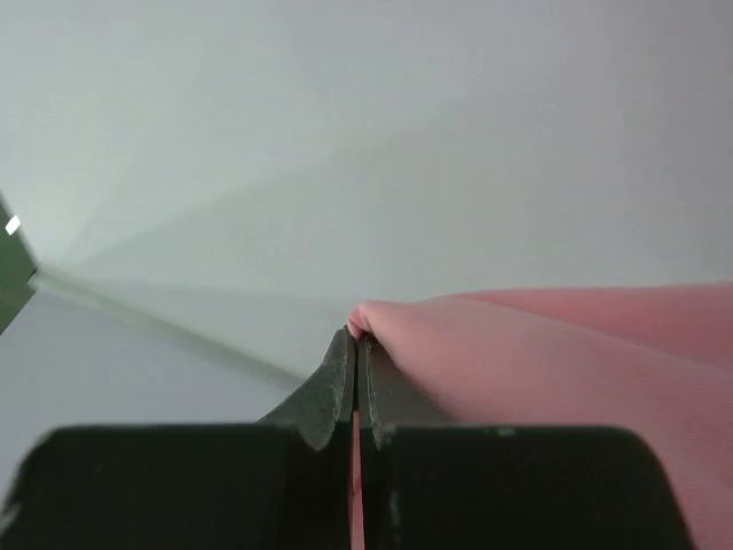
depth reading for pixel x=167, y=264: 699 millimeters.
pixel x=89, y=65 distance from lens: 399 millimeters.
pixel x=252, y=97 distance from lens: 379 millimeters.
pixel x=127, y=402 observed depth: 854 millimeters.
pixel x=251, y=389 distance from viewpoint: 936 millimeters.
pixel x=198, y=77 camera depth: 377 millimeters.
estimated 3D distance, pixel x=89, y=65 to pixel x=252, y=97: 158 millimeters.
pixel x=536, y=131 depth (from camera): 328 millimeters.
